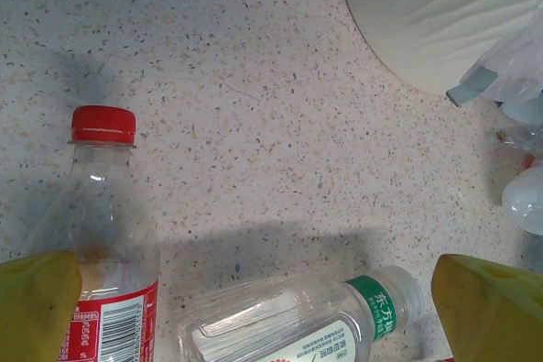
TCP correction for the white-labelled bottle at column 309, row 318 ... right: 1.2in / down: 4.0in
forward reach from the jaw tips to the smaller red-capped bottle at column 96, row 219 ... 2.5in
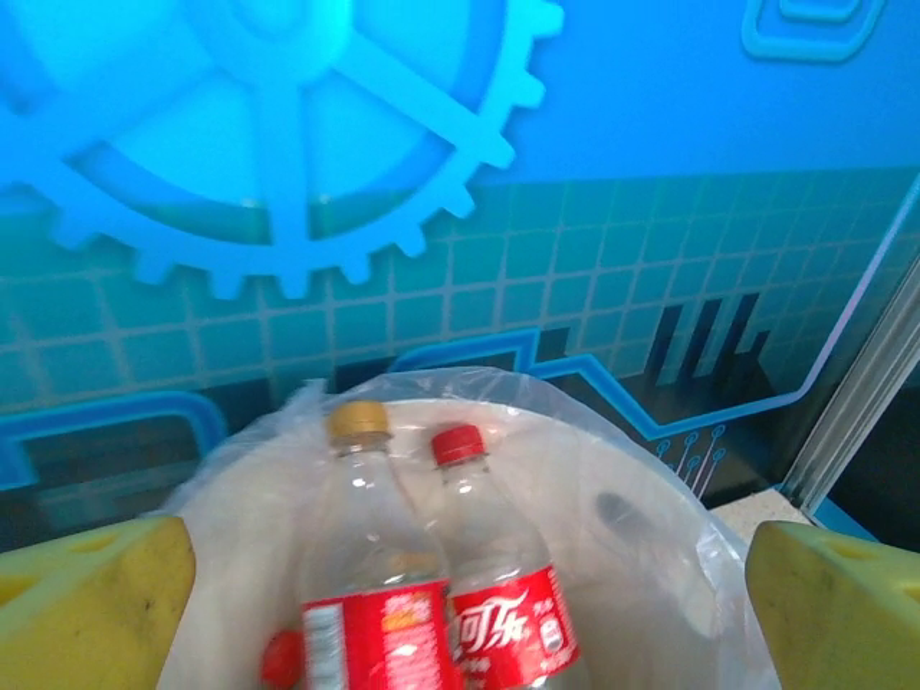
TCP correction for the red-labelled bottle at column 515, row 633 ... right: 0.9in / down: 6.6in
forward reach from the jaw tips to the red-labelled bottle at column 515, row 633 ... 4.1in
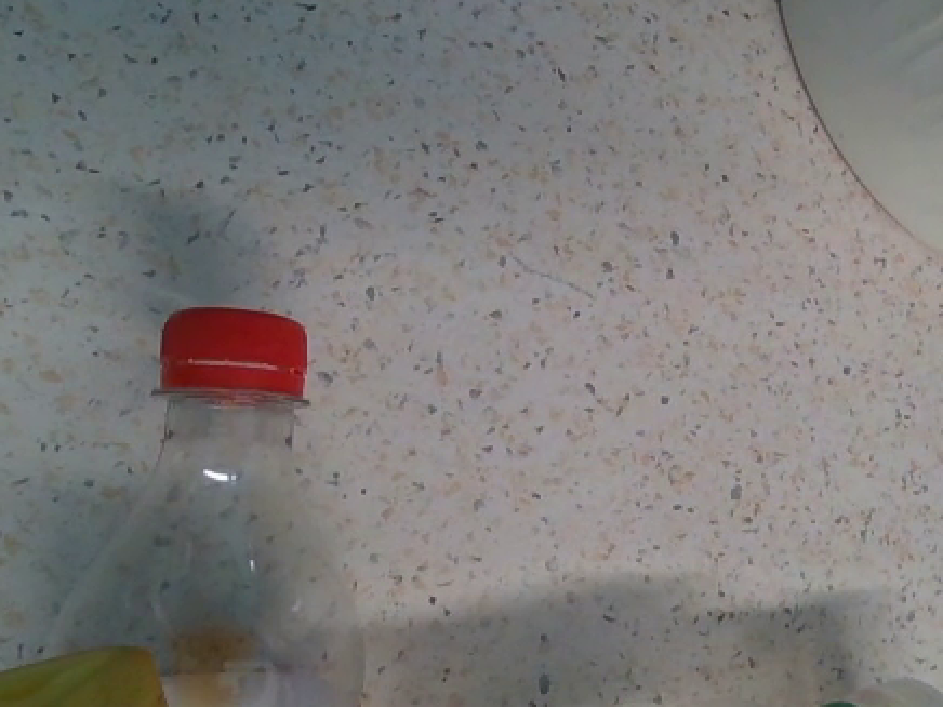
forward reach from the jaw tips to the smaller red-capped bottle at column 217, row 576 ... 2.6in
